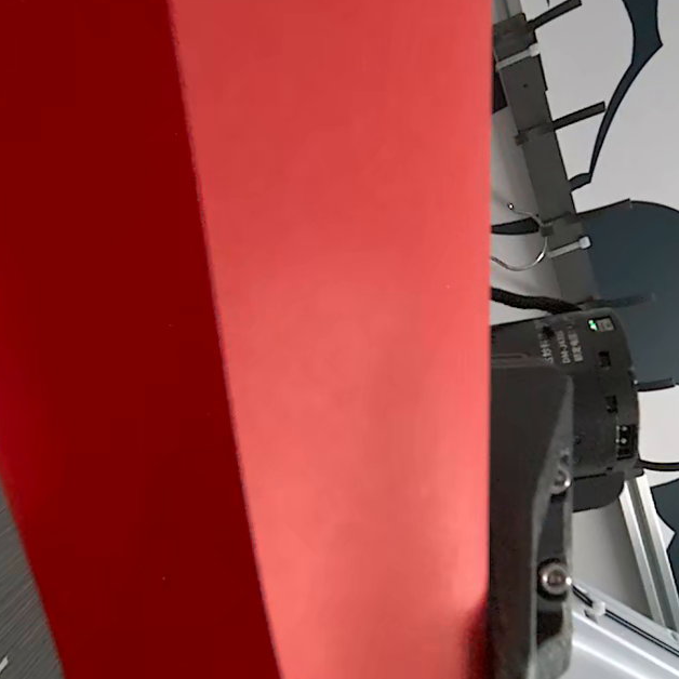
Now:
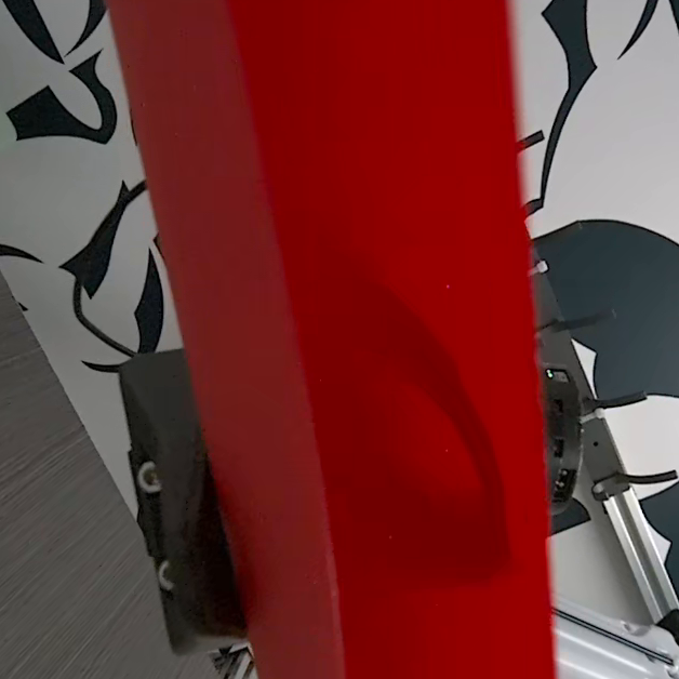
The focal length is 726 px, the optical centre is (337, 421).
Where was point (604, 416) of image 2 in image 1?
[639, 401]
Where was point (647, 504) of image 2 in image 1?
[657, 491]
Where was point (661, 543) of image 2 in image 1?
[665, 531]
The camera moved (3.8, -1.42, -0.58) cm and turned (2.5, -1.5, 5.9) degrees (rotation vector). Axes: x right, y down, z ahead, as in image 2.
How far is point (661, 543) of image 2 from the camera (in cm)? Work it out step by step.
In image 1: (665, 531)
Lens distortion: small, but non-square pixels can throw off triangulation
Depth by eye ~ 72.8 cm
